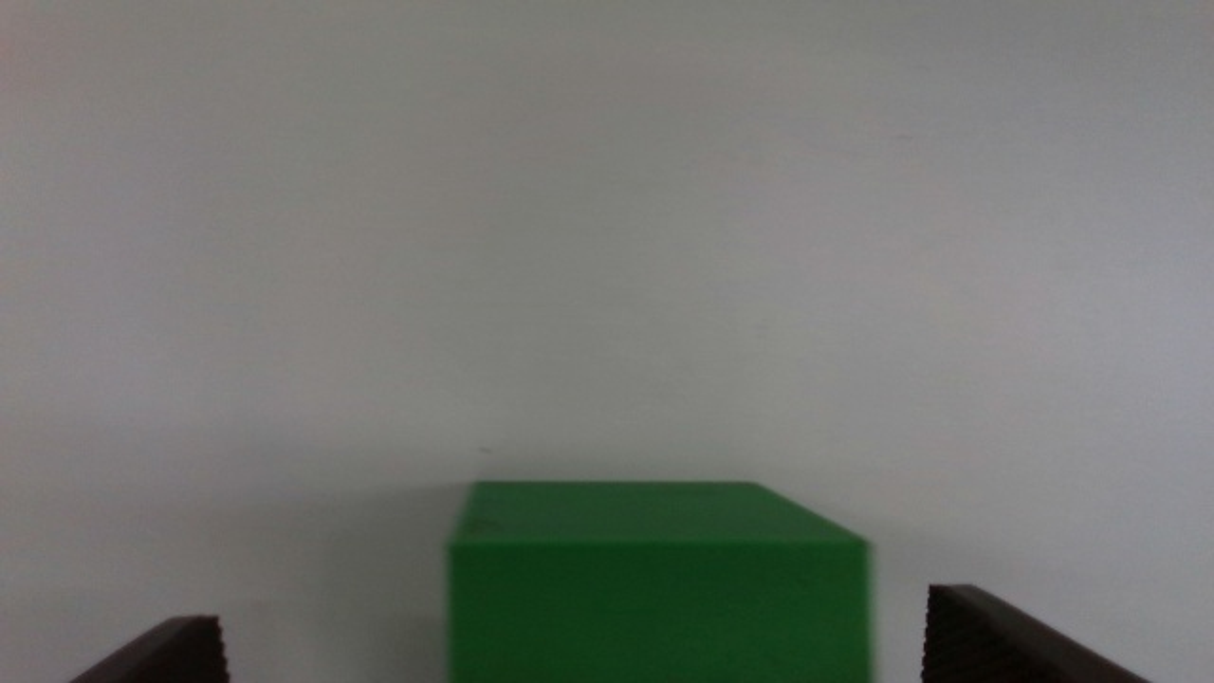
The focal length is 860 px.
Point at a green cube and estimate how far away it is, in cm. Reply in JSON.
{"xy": [626, 581], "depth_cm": 10.8}
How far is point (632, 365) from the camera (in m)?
0.153
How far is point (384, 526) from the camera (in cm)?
15.4
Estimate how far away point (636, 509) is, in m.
0.128
